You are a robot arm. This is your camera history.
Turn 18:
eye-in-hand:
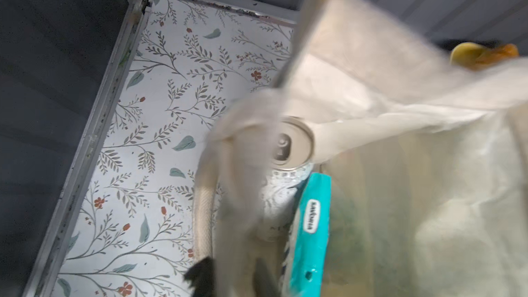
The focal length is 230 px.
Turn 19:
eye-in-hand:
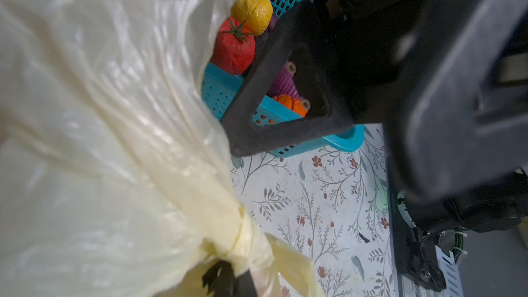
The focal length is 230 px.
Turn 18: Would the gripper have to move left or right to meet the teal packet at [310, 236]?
Should be right.

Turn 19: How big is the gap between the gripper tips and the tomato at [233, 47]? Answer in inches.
Distance is 11.0 inches.

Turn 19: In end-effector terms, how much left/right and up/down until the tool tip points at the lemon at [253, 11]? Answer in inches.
Shift 1.3 inches right and 3.6 inches up.

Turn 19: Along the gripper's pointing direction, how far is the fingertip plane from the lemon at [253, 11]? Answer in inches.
The lemon at [253, 11]: 12.6 inches.

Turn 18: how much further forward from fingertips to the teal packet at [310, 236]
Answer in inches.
Approximately 2.6 inches.

